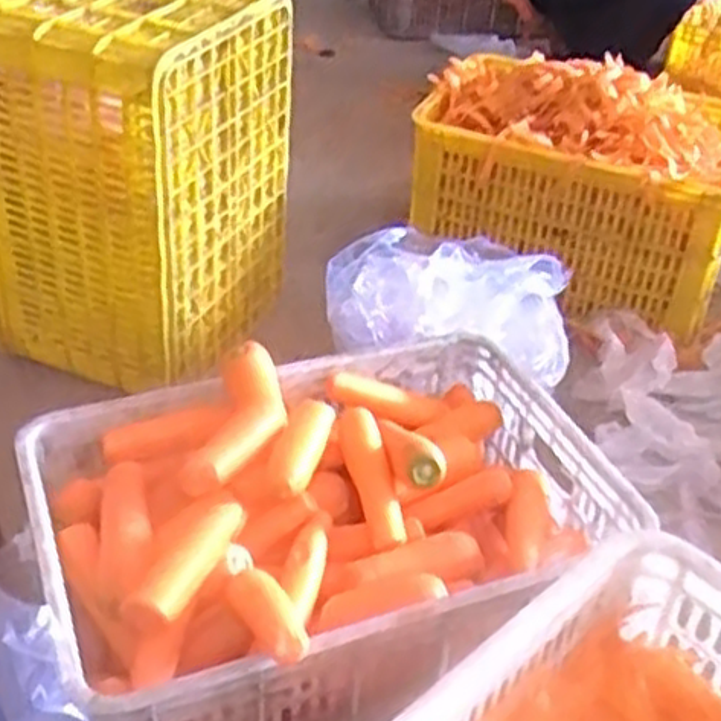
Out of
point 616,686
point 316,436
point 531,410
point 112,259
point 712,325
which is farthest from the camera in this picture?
point 712,325

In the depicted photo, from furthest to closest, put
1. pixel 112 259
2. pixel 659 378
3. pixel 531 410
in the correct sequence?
pixel 659 378, pixel 112 259, pixel 531 410

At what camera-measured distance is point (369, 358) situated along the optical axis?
3.582 ft

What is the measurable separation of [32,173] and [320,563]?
0.721 metres

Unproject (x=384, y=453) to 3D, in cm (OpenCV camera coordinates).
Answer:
(2.4, 9.3, 99.7)

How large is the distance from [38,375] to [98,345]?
0.116m

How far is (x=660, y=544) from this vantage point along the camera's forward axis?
0.836m

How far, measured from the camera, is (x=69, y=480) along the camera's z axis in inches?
39.44

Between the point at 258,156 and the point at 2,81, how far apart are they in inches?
14.53

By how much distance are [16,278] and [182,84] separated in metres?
0.436

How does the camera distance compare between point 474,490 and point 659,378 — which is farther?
point 659,378

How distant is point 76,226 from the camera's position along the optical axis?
4.433 ft

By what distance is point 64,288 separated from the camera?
142.3 centimetres

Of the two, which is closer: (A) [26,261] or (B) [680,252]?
(A) [26,261]

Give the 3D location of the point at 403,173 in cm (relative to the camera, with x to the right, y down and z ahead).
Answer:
(8.6, -38.0, 200.7)

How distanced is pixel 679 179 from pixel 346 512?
84.9 centimetres

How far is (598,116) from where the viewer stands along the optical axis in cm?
161.1

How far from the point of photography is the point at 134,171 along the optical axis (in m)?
1.249

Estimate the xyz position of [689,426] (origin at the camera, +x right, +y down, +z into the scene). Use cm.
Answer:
(47.8, 9.5, 144.1)

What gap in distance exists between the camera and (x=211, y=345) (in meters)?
1.492

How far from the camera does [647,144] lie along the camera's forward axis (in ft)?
5.196

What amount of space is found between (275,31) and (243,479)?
0.717 meters

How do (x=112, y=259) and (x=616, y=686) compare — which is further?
(x=112, y=259)
